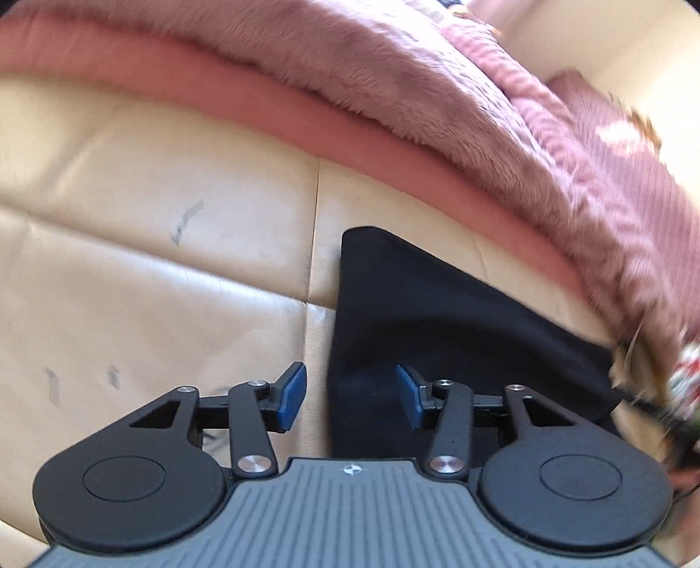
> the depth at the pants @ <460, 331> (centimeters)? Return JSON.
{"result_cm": 23}
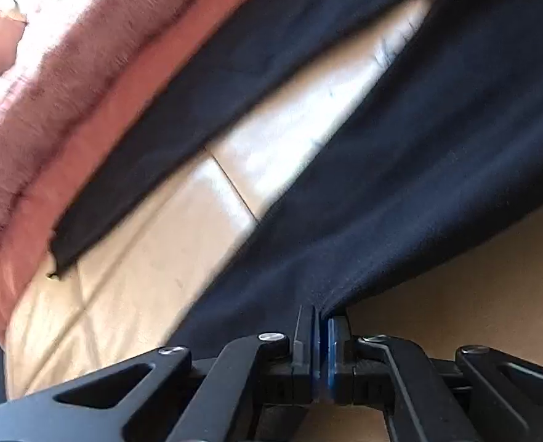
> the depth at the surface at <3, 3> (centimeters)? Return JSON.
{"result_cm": 180}
